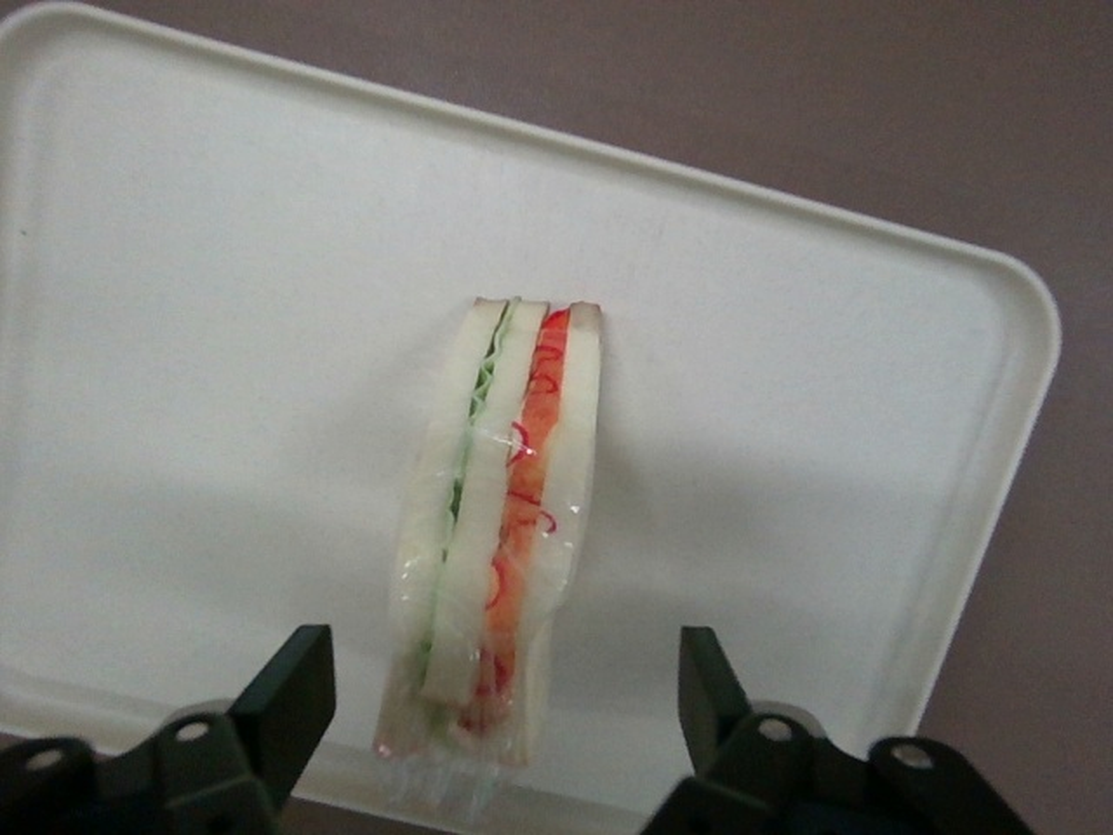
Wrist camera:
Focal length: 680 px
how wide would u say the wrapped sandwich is ~4.9 cm
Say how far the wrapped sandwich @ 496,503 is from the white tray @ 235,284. ~13.7 cm
